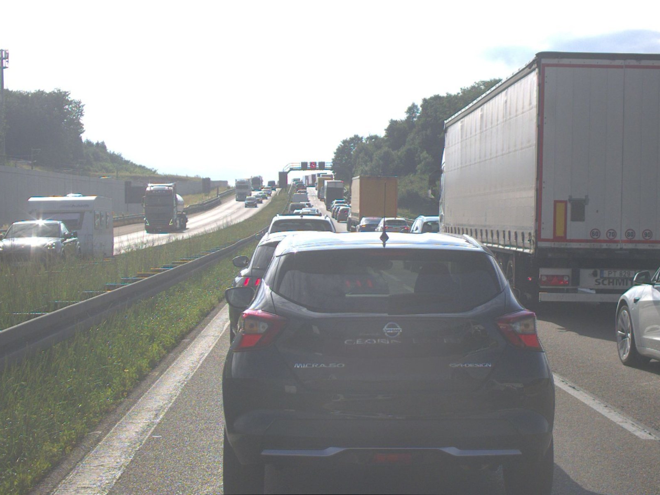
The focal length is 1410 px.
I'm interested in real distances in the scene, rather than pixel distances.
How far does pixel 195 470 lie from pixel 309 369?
6.26 ft

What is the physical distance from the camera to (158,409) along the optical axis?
11.5 metres

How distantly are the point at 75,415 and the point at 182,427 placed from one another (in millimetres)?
809

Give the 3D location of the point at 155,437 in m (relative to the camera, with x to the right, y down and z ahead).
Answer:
(-1.24, 1.33, 10.01)

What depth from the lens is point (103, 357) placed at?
38.3ft

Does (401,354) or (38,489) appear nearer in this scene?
(401,354)

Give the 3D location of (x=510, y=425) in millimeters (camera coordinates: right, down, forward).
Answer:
(888, 869, 6985)

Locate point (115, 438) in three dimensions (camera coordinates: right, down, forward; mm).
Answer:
(-1515, 1338, 9965)

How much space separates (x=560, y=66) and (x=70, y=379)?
12.4 meters

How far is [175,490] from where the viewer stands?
26.6 feet

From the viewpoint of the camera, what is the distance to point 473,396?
7255 mm

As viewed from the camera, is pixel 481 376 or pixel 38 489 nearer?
pixel 481 376

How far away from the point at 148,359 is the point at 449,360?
24.9 feet

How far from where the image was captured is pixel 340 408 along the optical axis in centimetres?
698

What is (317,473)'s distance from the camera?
756 cm

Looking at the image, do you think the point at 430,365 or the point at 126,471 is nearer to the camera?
the point at 430,365

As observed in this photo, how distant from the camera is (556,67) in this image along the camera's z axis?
20.8 m

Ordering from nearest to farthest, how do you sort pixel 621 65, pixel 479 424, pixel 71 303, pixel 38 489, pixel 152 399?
1. pixel 479 424
2. pixel 38 489
3. pixel 152 399
4. pixel 71 303
5. pixel 621 65

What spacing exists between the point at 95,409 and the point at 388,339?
425 cm

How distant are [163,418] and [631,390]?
462cm

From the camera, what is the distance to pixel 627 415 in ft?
37.5

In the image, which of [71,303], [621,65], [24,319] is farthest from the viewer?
[621,65]

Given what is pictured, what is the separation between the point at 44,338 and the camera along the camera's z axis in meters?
11.5
